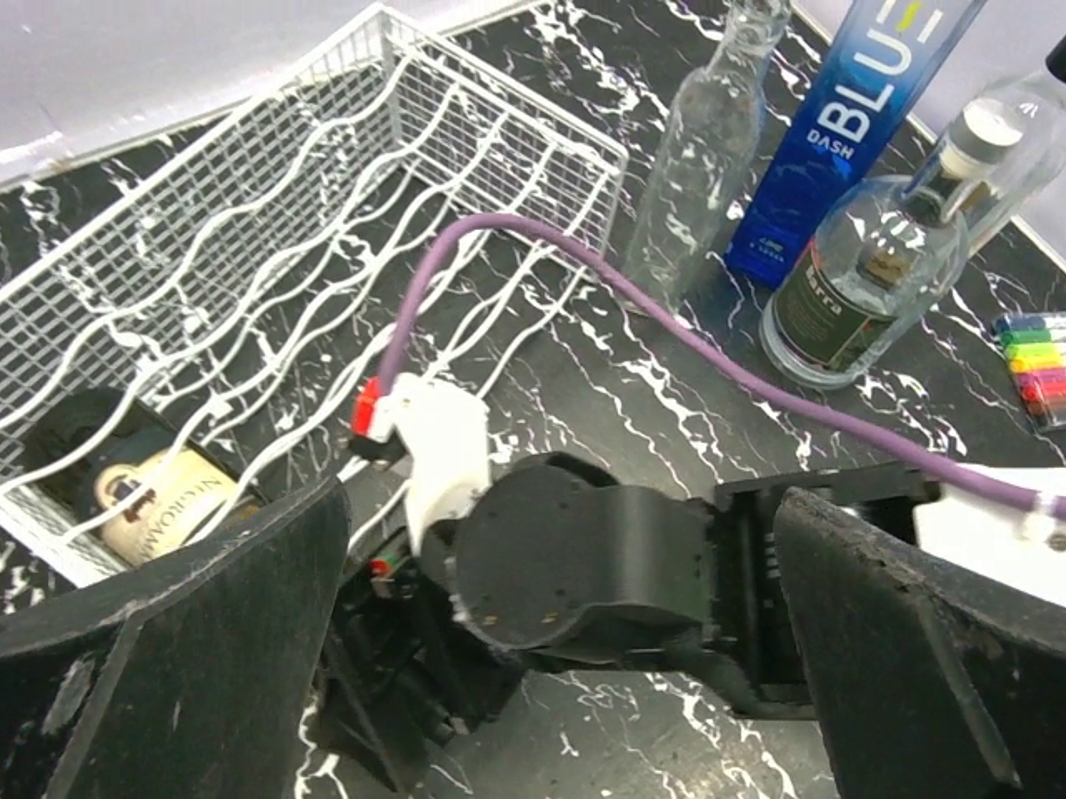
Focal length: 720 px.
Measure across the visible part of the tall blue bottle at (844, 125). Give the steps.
True span ≈ 5.9 cm
Endpoints: (805, 98), (882, 151)
Apparent span = sqrt((882 - 805)^2 + (151 - 98)^2) = 93 px
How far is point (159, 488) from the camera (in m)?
0.39
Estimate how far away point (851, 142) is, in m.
0.46
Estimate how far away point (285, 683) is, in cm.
11.7
